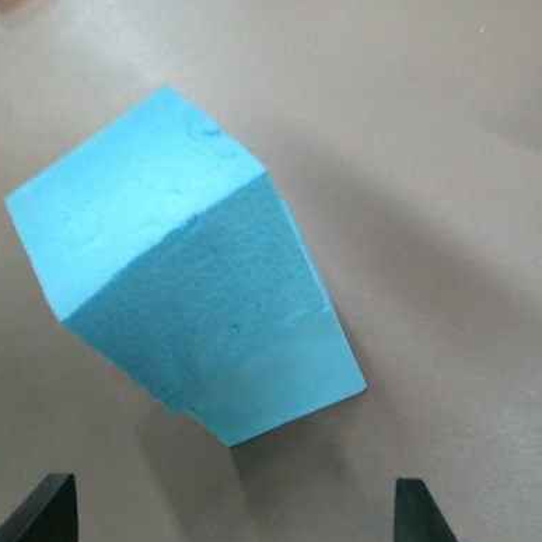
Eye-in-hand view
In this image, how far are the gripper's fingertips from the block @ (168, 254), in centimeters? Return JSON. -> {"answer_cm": 7.7}
